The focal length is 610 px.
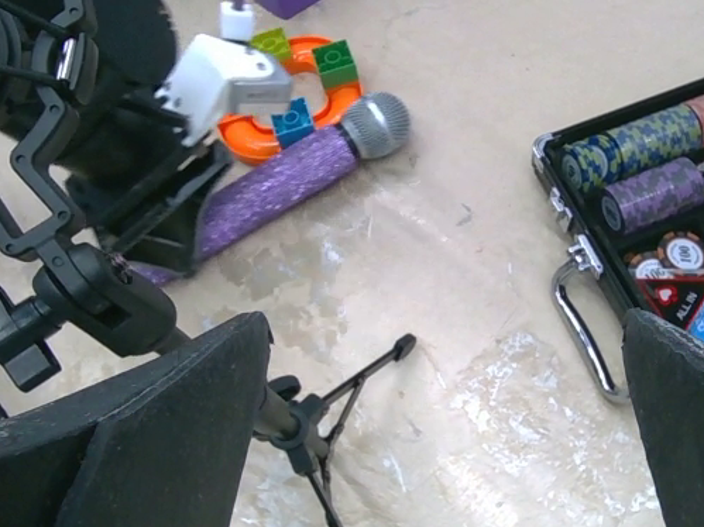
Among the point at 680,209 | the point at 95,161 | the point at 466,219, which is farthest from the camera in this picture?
the point at 466,219

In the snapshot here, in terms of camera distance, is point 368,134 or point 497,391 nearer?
point 497,391

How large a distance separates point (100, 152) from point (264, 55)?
0.372ft

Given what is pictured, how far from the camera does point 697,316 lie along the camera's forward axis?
38.7 cm

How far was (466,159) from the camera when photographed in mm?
500

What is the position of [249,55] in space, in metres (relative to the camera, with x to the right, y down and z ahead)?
(-0.063, -0.130, 0.394)

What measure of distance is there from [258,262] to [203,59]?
0.533 feet

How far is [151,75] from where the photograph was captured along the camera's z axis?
0.313 m

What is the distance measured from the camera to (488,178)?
489 mm

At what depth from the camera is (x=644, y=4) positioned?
54.0 cm

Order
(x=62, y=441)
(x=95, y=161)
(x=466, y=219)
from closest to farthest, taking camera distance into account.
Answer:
(x=62, y=441), (x=95, y=161), (x=466, y=219)

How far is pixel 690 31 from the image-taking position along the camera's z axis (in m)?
0.517

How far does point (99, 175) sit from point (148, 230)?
0.045 meters

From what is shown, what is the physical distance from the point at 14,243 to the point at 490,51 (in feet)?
1.553

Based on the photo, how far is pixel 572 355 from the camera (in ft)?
1.357

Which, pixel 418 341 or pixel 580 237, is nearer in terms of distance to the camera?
pixel 580 237

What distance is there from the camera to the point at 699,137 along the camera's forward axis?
0.427m

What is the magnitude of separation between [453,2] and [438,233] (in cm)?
25.6

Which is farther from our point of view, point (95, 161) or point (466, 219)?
point (466, 219)

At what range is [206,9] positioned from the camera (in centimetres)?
63.2

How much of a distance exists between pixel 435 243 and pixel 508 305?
76 millimetres

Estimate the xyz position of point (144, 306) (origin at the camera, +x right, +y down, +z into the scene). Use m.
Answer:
(-0.055, 0.012, 0.176)

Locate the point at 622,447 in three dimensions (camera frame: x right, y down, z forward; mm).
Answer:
(178, 122, 381)
